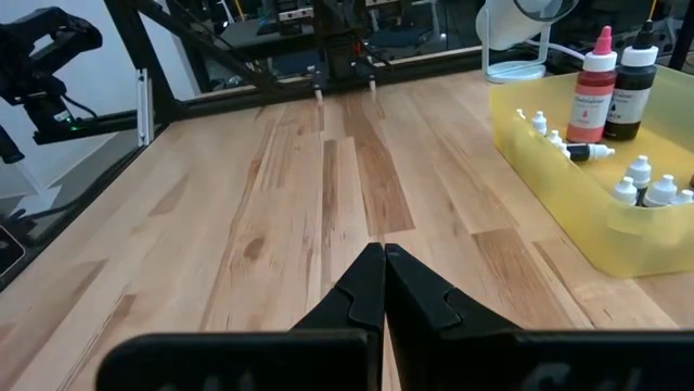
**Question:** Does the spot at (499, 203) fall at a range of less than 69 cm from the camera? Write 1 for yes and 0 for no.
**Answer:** 1

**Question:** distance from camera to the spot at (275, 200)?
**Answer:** 41.7 cm

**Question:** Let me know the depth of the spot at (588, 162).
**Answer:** 37.1 cm

